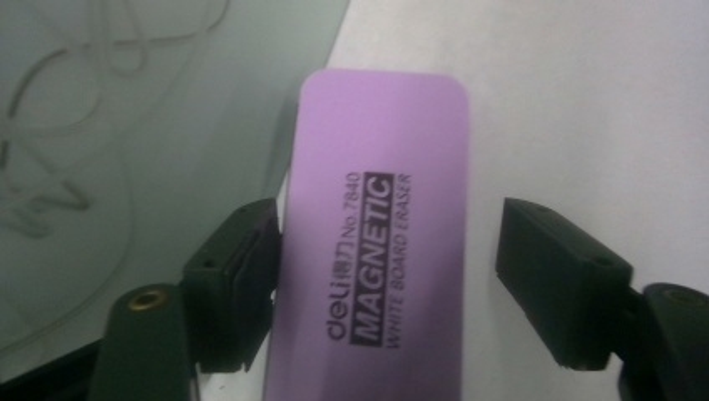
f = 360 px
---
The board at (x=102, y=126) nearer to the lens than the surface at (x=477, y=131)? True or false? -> true
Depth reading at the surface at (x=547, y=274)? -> Depth: 0.077 m.
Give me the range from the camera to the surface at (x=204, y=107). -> Its depth is about 0.094 m.
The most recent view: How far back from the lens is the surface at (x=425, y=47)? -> The camera is 0.138 m from the surface at (x=425, y=47).
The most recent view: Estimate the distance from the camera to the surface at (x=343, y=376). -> The depth is 0.091 m.
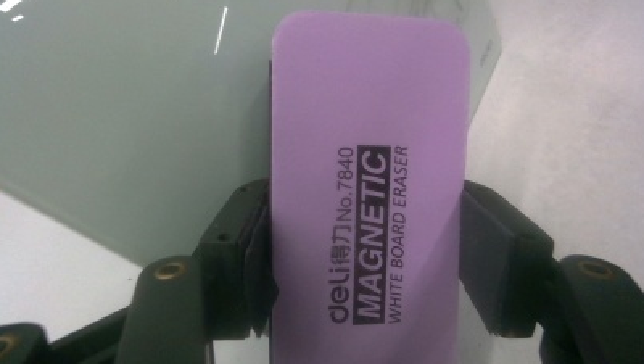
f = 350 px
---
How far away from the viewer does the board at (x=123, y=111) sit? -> Somewhere near 0.086 m.
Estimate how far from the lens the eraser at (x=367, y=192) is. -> 0.077 m or so.
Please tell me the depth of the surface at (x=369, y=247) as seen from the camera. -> 0.077 m or so.
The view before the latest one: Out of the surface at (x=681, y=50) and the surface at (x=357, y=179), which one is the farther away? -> The surface at (x=681, y=50) is further.
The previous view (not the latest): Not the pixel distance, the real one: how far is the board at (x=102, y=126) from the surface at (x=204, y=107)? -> Just about 0.026 m.
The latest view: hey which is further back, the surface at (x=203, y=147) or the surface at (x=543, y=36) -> I'd go with the surface at (x=543, y=36).
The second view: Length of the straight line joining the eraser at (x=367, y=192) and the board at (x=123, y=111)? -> I'd say 0.063 m.
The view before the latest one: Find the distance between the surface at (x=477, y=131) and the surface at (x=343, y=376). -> Around 0.094 m, point to point.
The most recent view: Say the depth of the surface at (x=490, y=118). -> The surface at (x=490, y=118) sits about 0.194 m away.
